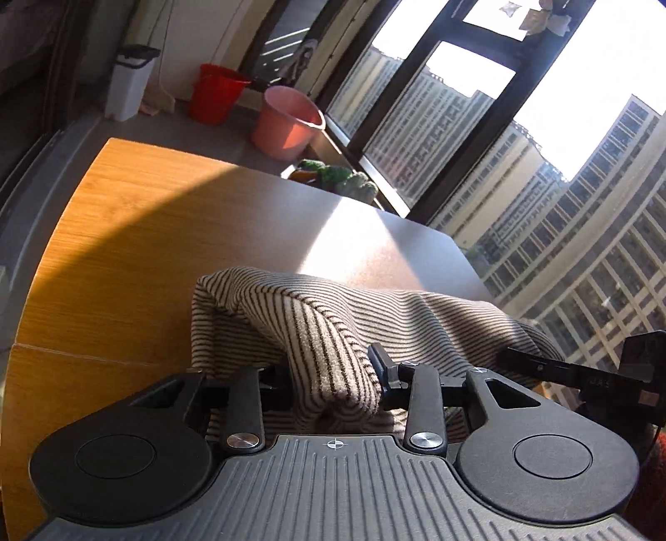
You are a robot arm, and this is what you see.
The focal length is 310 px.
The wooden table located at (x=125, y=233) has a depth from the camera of twenty centimetres.
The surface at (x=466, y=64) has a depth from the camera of one hundred fifteen centimetres.
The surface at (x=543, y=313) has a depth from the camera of ninety-one centimetres.
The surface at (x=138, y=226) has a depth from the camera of twenty-one centimetres.
